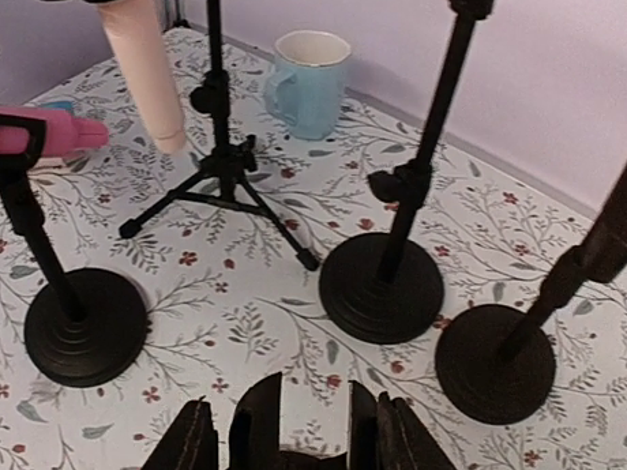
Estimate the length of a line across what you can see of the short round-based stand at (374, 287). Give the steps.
True size ≈ 10.9 cm
Opposite edges: (321, 274), (441, 304)
Size in pixels = √((441 − 321)² + (304 − 274)²) = 124 px
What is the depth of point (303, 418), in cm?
31.6
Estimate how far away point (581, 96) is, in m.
0.443
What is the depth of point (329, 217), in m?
0.465
